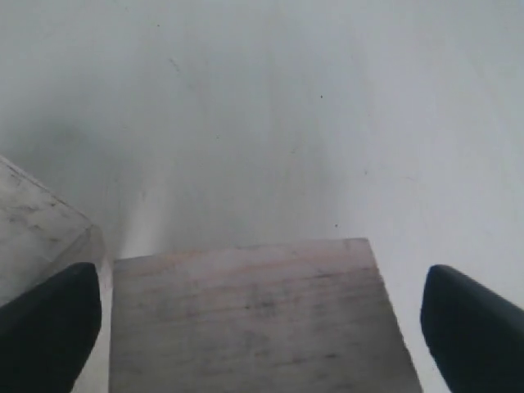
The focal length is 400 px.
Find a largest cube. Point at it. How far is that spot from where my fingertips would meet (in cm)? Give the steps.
Where the fingertips would meet: pixel (259, 287), depth ≈ 12.0 cm
Largest cube: pixel (250, 311), depth ≈ 11.2 cm
Ahead = object depth − fingertip depth = 11.2 − 12.0 = -0.8 cm
Right of the fingertips ≈ -0.2 cm
Down from the fingertips ≈ 0.4 cm
Distance = √(ahead² + right² + down²) = √((-0.8)² + (-0.2)² + 0.4²) = 0.9 cm
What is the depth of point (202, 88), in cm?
27.4
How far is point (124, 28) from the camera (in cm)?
29.5
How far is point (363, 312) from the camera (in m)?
0.116
